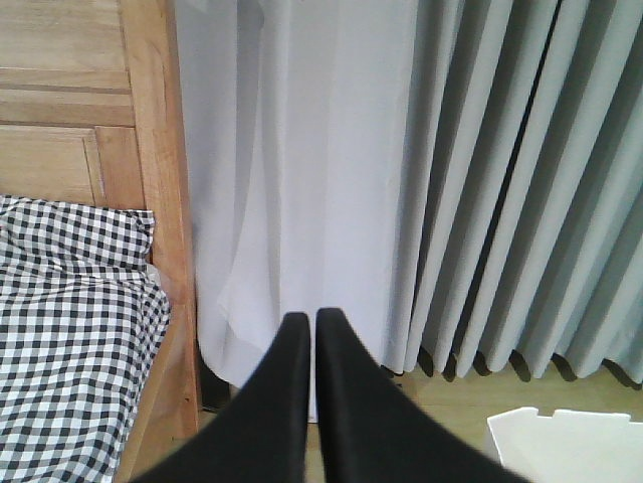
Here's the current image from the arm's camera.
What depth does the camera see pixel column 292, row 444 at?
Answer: 6.7 centimeters
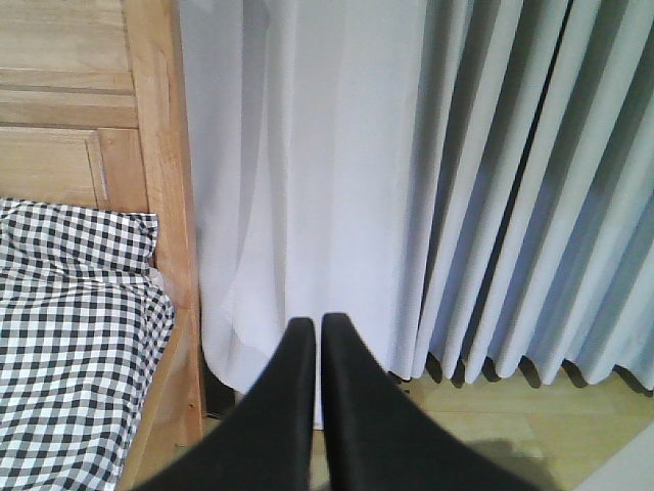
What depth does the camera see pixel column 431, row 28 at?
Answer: 89.2 centimeters
